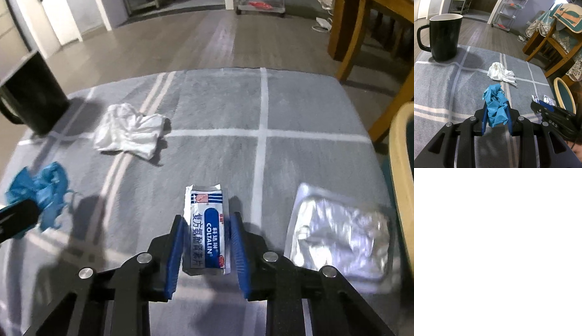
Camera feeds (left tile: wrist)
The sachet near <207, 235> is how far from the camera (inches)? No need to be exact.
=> 4
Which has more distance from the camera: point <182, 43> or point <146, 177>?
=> point <182, 43>
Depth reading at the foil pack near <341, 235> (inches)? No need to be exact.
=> 4
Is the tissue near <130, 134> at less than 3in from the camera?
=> No.
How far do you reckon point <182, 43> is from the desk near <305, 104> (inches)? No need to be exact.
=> 35
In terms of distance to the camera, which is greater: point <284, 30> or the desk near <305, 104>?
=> point <284, 30>
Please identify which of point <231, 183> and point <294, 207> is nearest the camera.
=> point <294, 207>
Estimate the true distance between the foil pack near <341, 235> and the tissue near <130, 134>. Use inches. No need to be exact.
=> 8
